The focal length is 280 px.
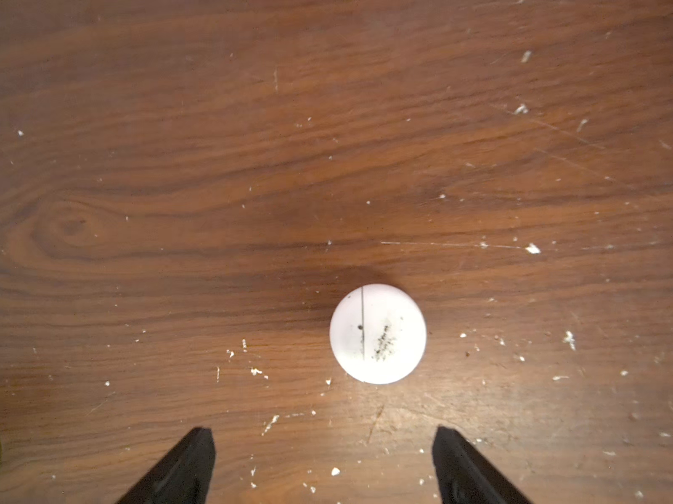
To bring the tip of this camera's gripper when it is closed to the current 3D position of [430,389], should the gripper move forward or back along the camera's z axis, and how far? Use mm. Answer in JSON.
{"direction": "forward", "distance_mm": 70}

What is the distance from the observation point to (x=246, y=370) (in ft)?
0.548

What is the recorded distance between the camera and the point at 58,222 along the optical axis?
173mm

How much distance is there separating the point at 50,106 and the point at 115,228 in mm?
83

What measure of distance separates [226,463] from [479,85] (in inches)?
9.97

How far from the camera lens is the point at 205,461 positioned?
81 millimetres

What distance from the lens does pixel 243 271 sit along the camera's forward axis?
16.6cm

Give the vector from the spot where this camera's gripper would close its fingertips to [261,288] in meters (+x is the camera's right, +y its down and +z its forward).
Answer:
(-0.039, -0.035, 0.074)

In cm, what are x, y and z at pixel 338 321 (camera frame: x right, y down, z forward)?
(0.0, 3.4, 14.5)

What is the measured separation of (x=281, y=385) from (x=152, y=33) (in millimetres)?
211

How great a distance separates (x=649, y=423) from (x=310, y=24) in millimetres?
272

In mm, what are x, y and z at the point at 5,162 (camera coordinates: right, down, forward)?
(-217, -55, 175)

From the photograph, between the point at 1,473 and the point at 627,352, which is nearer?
the point at 627,352

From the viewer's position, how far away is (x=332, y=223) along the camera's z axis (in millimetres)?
163

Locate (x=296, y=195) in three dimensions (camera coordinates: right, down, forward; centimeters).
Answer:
(-2.4, -3.0, 16.4)

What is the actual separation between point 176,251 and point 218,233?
3.0 centimetres

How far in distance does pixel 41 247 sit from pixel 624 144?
34.2cm

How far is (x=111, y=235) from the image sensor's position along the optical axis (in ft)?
0.561

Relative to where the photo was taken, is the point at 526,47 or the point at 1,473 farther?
the point at 1,473

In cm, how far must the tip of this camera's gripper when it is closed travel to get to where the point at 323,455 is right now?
9.5

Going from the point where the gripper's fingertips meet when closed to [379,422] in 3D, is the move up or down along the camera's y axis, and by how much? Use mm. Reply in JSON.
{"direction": "down", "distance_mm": 39}

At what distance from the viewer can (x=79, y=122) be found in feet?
0.562

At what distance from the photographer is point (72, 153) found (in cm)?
17.2

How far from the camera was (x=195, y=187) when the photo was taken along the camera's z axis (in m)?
0.167
